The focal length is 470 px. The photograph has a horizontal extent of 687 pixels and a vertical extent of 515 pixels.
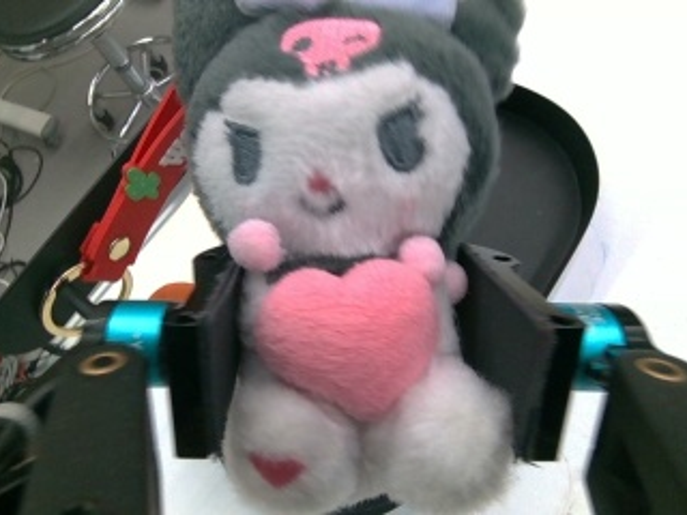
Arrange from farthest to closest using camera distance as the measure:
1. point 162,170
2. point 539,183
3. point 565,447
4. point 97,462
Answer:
point 539,183 → point 565,447 → point 162,170 → point 97,462

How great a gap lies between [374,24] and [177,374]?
0.202ft

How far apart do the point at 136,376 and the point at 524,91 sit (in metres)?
0.308

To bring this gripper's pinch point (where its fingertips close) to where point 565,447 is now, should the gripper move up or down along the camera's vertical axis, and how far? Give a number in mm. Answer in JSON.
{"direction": "down", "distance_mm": 95}

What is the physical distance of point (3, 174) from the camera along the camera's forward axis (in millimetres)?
1218

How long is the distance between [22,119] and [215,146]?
57.75 inches

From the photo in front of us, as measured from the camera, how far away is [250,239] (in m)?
0.070

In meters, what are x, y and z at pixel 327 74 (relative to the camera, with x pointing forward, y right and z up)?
(0.067, -0.002, 0.026)

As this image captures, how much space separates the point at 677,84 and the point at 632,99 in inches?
1.13

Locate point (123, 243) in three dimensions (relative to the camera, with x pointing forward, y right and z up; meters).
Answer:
(0.139, -0.068, 0.004)

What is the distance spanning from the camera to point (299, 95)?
0.067 meters

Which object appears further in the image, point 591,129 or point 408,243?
point 591,129

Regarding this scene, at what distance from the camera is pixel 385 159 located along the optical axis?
0.067 m

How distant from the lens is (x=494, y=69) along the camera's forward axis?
93 mm

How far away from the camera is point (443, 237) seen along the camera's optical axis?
0.077m

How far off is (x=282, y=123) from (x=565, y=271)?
0.268m

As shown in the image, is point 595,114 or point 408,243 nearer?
point 408,243

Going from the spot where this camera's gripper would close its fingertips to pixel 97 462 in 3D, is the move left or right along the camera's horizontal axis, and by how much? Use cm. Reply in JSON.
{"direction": "left", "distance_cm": 2.7}

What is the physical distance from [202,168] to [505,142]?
29.0cm

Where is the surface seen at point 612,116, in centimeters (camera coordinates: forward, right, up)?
(32.3, 17.8, 9.4)

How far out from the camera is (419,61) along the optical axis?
0.067m

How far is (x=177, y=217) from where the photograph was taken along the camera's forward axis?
0.374m

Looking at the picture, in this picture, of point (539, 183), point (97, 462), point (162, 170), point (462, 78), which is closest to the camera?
point (97, 462)

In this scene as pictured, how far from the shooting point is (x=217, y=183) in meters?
0.075

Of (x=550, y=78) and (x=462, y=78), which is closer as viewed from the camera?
(x=462, y=78)

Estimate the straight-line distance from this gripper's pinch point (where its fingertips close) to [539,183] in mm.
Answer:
243

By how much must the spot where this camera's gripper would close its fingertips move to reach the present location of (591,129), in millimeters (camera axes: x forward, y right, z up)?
(209, 164, 92)
